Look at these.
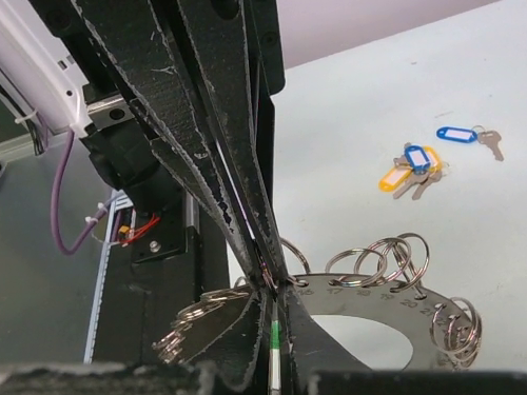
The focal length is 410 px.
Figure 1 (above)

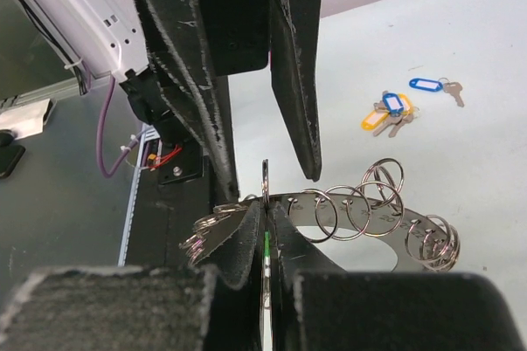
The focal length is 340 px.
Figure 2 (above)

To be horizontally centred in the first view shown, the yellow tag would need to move left.
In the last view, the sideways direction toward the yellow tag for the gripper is right.
